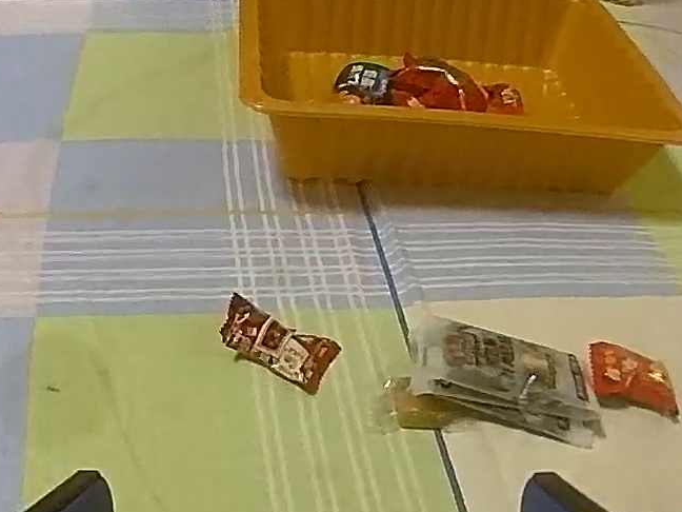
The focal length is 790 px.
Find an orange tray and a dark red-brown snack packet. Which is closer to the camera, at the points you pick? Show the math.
Orange tray: pixel (458, 8), depth ≈ 55.2 cm
Dark red-brown snack packet: pixel (295, 355), depth ≈ 34.3 cm
Comparison: 34.3 < 55.2
Answer: dark red-brown snack packet
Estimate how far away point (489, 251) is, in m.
0.425
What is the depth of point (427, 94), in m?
0.498
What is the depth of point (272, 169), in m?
0.458
